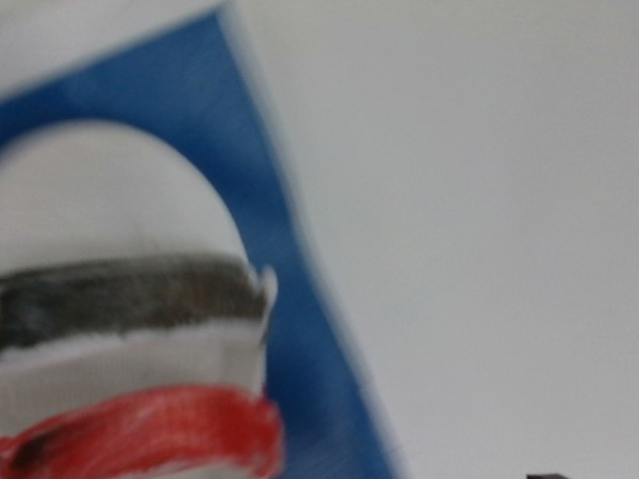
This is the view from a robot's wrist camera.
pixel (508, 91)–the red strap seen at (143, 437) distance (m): 0.119
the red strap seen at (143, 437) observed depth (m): 0.122
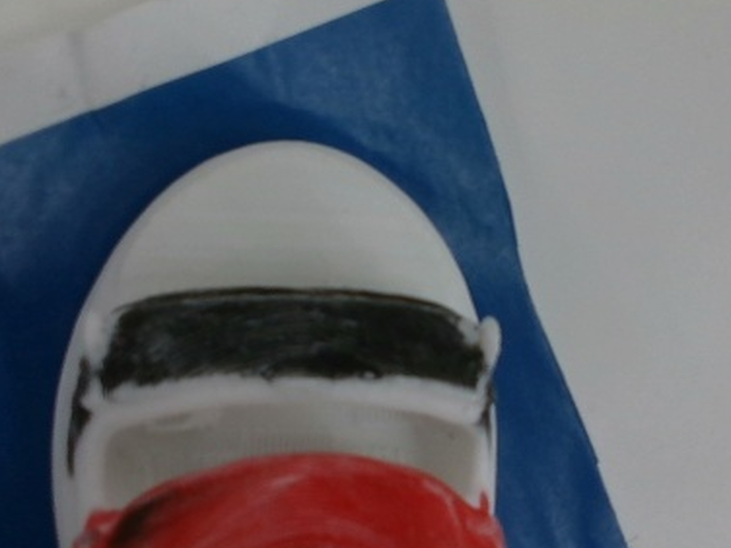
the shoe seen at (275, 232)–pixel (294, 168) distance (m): 0.011
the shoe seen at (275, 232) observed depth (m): 0.128
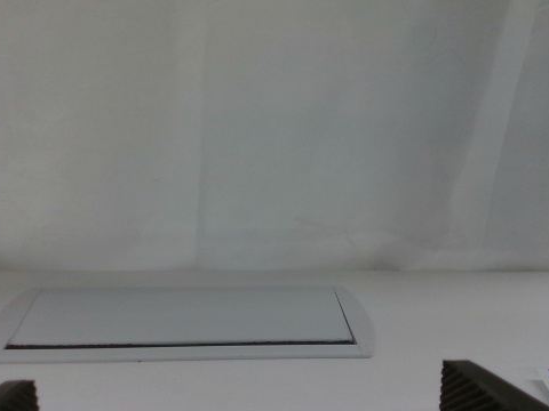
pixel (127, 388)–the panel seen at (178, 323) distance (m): 0.088
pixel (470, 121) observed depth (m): 0.527
